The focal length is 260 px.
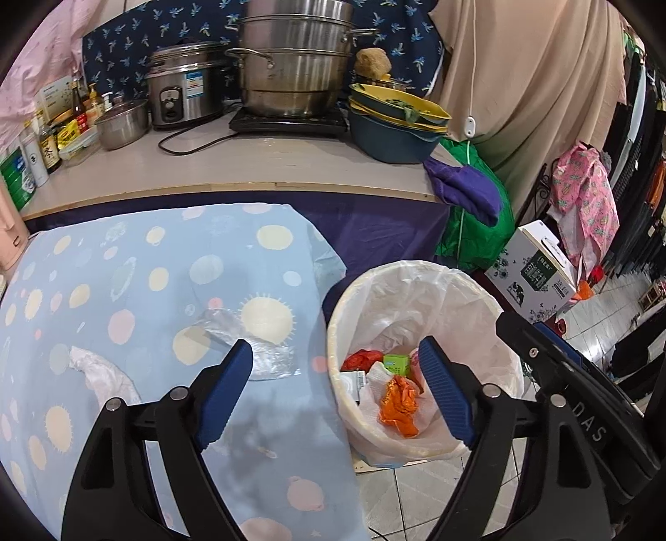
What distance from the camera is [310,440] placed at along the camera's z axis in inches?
8.10

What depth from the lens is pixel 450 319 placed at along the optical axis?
14.30 inches

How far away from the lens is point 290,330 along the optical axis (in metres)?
0.279

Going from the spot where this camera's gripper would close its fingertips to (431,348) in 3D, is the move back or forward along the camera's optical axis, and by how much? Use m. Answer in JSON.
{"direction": "back", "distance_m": 0.028}

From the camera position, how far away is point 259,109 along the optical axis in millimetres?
505

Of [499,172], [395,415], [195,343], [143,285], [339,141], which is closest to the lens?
[195,343]

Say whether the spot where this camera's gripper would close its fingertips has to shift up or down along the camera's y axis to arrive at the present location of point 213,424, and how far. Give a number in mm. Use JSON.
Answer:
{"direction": "down", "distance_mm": 18}

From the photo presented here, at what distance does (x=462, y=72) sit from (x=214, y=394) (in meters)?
0.992

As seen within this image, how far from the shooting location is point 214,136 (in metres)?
0.520

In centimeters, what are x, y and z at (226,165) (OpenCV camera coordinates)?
(-20.5, -19.9, 42.9)

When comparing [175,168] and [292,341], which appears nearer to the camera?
[292,341]

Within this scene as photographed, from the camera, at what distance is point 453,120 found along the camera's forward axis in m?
0.730

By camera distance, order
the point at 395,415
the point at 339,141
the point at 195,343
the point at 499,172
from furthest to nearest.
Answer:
the point at 499,172 → the point at 339,141 → the point at 395,415 → the point at 195,343

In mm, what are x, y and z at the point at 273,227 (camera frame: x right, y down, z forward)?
(-91, -65, 380)

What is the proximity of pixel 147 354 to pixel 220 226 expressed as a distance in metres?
0.218

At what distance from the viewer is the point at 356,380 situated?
0.341 metres

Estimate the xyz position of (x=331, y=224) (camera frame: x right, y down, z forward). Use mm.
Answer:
(-6, -108, 608)

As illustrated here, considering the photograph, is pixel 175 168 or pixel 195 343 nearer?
pixel 195 343

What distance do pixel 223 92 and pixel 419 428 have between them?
941mm

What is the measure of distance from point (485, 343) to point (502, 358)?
43 millimetres

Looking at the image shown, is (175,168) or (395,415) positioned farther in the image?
(175,168)

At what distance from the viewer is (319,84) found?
473 mm

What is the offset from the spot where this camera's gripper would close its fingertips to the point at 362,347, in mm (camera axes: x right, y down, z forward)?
(50, 101, 301)

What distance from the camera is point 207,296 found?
28.0 centimetres

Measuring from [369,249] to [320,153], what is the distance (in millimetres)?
294

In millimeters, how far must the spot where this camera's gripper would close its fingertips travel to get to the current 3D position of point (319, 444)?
153

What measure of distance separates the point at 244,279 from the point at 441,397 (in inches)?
10.70
